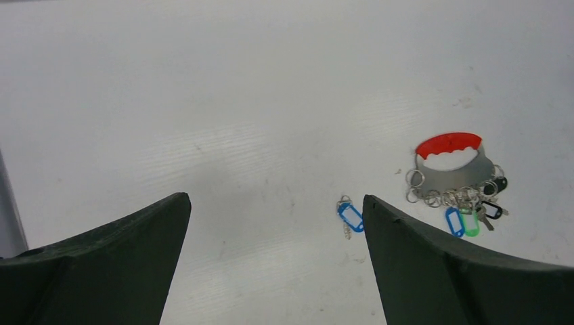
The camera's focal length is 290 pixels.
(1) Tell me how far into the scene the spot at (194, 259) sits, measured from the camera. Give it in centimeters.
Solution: The spot at (194, 259) sits about 34.6 cm away.
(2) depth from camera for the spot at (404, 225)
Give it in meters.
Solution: It's 0.099 m away.
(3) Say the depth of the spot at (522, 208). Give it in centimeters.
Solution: It's roughly 46.9 cm from the lens.
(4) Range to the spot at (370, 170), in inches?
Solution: 15.9 in, roughly.
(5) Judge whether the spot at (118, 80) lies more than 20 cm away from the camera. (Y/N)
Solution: Y
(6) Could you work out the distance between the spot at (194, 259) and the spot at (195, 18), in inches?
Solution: Around 11.3 in, point to point.
